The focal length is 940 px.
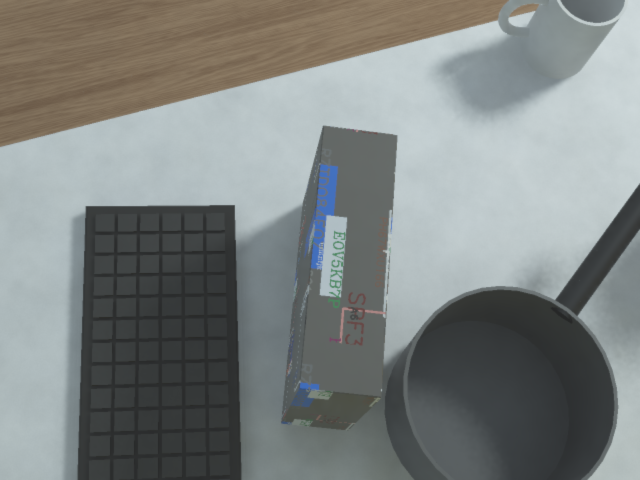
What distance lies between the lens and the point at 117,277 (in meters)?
0.798

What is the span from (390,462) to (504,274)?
7.94 inches

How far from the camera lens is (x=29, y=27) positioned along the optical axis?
1.776 metres

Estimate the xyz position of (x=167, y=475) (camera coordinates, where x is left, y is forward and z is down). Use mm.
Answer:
(122, 749, 188)

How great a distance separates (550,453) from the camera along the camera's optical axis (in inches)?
31.63

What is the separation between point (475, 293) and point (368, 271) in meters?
0.119

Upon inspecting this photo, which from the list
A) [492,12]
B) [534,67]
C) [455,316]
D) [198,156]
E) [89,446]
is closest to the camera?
[89,446]

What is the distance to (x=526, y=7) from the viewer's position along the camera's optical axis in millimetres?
1919

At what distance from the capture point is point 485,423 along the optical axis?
2.643 feet

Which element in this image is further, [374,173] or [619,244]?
[619,244]

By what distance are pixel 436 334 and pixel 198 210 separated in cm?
23.7

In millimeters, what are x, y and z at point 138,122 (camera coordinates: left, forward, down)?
(167, 866, -108)

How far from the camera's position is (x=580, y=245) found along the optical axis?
0.875 metres

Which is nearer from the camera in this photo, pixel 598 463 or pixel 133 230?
pixel 598 463

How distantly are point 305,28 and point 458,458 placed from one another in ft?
3.997

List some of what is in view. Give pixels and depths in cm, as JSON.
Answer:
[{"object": "mug", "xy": [562, 33], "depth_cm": 86.5}, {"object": "box", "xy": [341, 281], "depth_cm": 66.6}]

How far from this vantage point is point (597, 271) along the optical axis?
757mm

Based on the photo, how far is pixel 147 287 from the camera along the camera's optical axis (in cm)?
79.8
